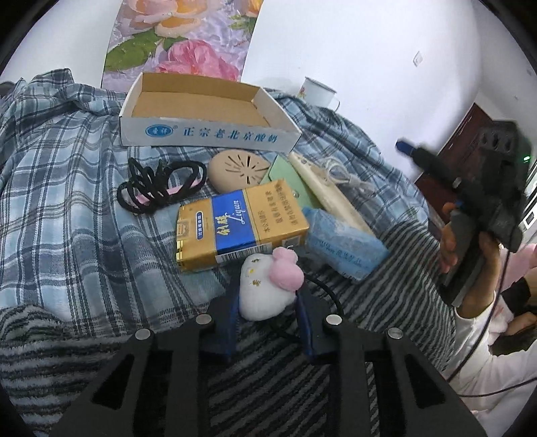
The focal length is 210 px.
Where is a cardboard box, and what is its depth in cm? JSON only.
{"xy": [218, 229], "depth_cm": 13.1}
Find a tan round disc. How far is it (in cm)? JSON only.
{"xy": [234, 169], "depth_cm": 19.9}
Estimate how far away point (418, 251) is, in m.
0.207
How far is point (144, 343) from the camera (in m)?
0.057
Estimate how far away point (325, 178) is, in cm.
26.5
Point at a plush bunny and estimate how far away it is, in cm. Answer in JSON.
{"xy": [271, 279], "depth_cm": 9.6}
